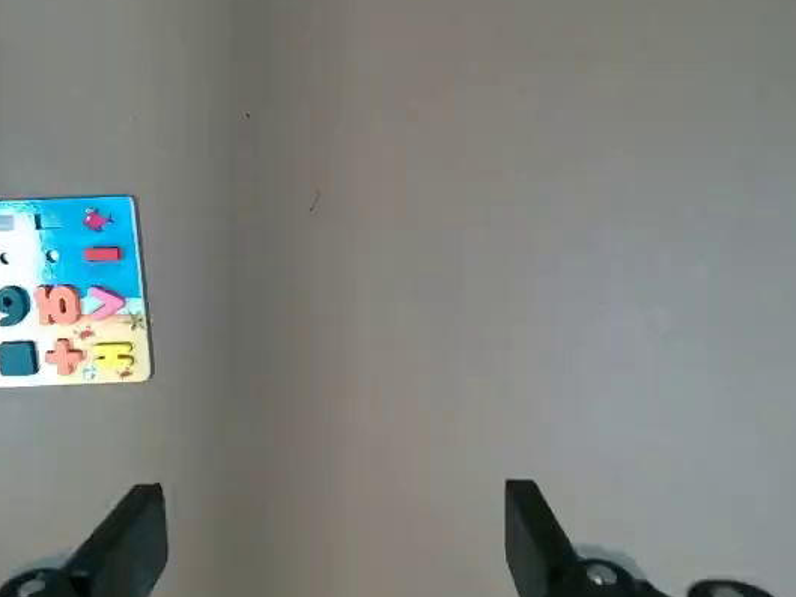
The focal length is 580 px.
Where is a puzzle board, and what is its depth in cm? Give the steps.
Pixel: (14, 292)
Endpoints: (13, 200), (20, 386)
Apparent span = √((20 − 13)² + (386 − 200)²) = 186 px
Actual span ≈ 18.1 cm
Distance = focal length × actual span ÷ apparent span = 580 × 18.1 ÷ 186 = 56.4 cm
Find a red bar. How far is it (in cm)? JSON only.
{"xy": [101, 254], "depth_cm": 54.7}
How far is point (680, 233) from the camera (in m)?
0.539
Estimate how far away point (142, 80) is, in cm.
52.4
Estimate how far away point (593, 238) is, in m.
0.541
